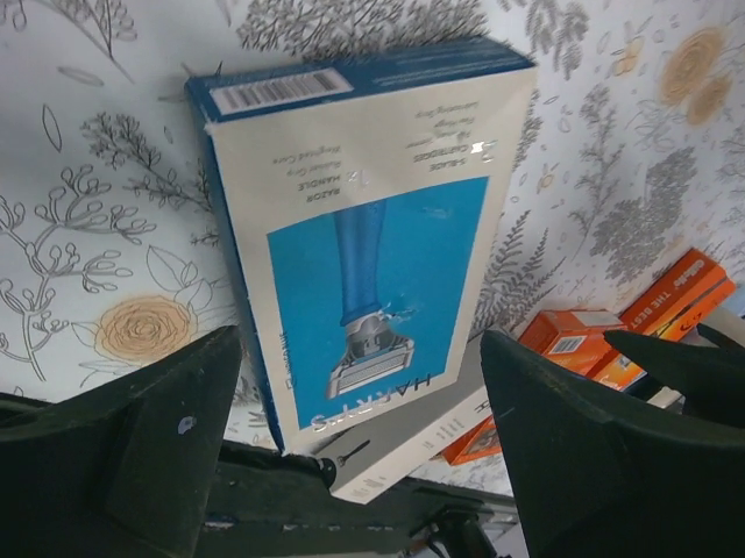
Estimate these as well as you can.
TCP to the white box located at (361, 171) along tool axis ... 1.7 inches.
